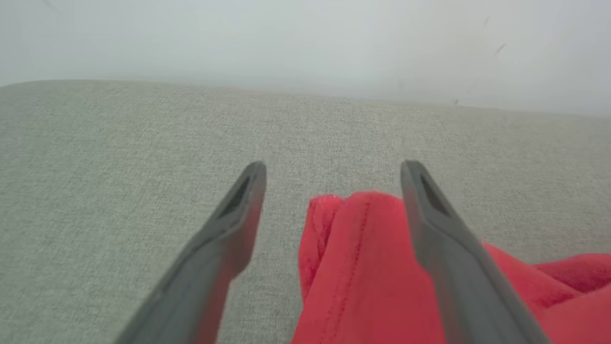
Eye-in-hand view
- camera-to-point (483, 110) distance: 32.9 centimeters
- depth of point (277, 159): 25.3 centimeters
- point (152, 268) distance from lens: 19.0 centimeters
- depth to point (137, 30): 43.5 centimeters
- distant one of point (44, 229), point (149, 123): point (149, 123)
